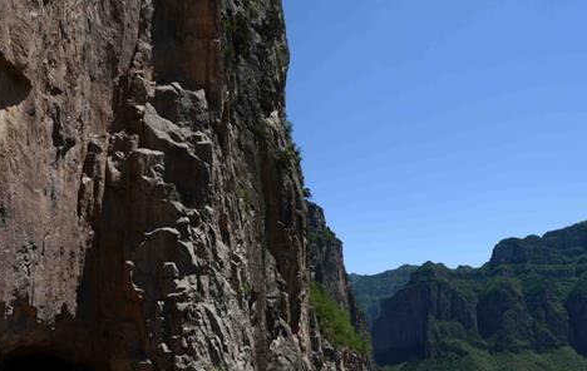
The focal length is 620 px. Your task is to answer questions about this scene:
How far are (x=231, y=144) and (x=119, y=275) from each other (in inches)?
361

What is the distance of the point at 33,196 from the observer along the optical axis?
57.4ft

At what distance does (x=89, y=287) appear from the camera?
20.6 metres

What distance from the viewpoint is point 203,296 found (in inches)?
820

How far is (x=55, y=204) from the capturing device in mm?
18743

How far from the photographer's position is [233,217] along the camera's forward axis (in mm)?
25733

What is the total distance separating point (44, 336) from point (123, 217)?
4.73 m

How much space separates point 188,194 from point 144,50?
598 cm

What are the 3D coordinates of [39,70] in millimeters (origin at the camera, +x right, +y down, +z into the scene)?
(-7355, -3283, 18137)

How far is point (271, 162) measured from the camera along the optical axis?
1356 inches

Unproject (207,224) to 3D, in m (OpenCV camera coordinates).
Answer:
(-3.12, 1.45, 22.34)

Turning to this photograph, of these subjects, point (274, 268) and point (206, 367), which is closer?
point (206, 367)

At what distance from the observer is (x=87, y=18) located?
68.6 ft

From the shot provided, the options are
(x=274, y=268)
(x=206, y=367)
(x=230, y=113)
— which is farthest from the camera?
(x=274, y=268)

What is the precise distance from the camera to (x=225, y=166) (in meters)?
25.9

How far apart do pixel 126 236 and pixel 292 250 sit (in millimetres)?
16264

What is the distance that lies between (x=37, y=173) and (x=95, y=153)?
3352mm

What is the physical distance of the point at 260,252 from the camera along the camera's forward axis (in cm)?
2958

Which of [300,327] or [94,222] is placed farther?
[300,327]

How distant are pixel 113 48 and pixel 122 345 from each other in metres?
10.3

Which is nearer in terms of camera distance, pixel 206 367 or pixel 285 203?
pixel 206 367

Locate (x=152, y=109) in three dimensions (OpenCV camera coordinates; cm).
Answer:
(-519, -274, 2298)

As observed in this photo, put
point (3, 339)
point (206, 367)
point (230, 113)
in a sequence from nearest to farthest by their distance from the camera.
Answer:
point (3, 339) < point (206, 367) < point (230, 113)
